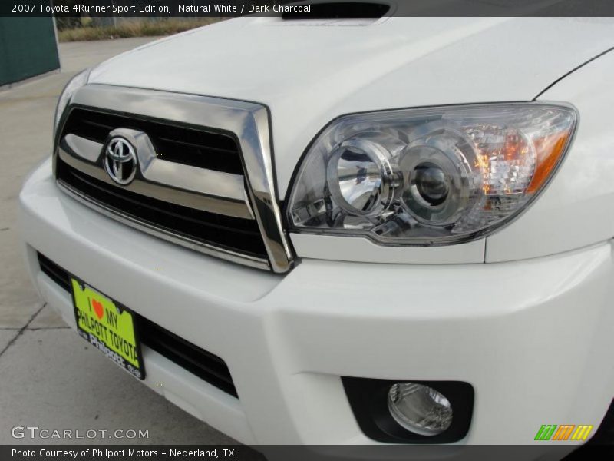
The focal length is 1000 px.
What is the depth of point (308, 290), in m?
1.629
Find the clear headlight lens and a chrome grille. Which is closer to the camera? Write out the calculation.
Clear headlight lens: pixel (428, 172), depth: about 163.2 cm
Chrome grille: pixel (178, 170), depth: about 183.6 cm
Compare the depths: 163.2 < 183.6
Closer to the camera: clear headlight lens
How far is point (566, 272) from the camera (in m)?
1.557
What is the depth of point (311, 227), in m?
1.682
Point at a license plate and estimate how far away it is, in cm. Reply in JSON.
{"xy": [107, 327], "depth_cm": 202.4}
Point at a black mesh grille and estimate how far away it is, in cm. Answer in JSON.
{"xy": [157, 208], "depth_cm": 191.1}
